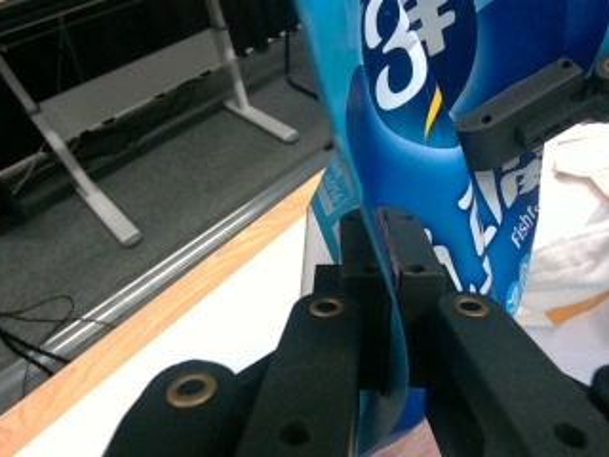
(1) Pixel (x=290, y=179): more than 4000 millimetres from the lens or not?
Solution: no
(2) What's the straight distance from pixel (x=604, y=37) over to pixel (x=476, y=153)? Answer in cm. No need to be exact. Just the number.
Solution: 5
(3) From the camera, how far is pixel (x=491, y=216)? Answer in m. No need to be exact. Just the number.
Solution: 0.15
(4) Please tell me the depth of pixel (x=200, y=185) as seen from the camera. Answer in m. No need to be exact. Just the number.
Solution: 1.65
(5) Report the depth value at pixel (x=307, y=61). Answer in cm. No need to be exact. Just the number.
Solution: 223
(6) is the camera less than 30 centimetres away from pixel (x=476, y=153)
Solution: yes
